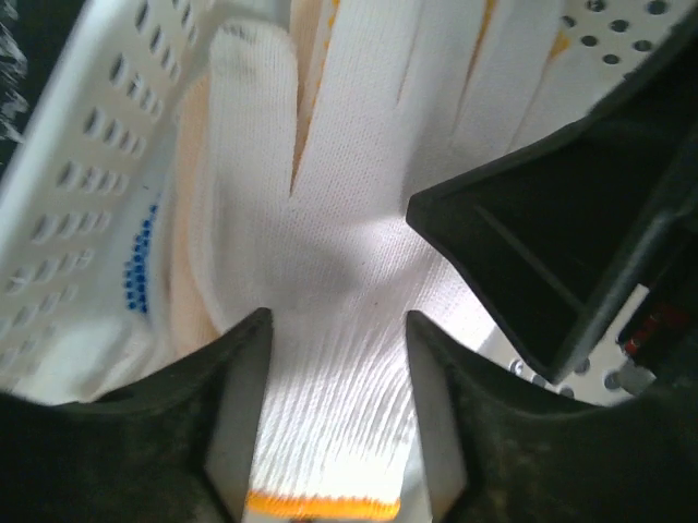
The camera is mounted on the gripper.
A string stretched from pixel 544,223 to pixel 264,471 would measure 129 mm.
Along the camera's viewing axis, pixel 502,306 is 129 mm out.
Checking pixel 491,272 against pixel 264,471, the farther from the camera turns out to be pixel 264,471.
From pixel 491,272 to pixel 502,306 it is 12 mm.
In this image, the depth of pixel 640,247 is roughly 86 mm.
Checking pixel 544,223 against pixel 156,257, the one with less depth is pixel 544,223.
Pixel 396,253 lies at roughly 172 mm from the camera.
